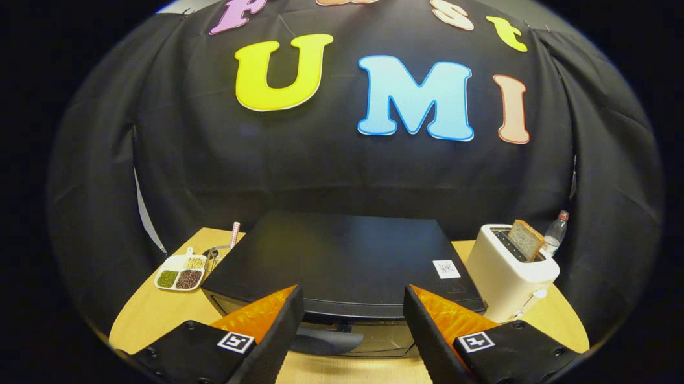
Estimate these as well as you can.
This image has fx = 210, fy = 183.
Input: How far is the surface at (230, 298) from me, looking through this camera?
Output: 17.2 cm.
Input: Could you estimate how far the white pop-up toaster at pixel (507, 274) is from the camera?
Output: 24.3 cm.
Input: The black toaster oven at pixel (340, 260) is less than 10 cm from camera, true?
Output: No.
Input: is the camera less than 100 cm away from the surface at (377, 55)
Output: Yes.
Input: How do the striped straw at pixel (235, 234) and the surface at (260, 289) compare, which is closer to the camera?
Output: The surface at (260, 289).
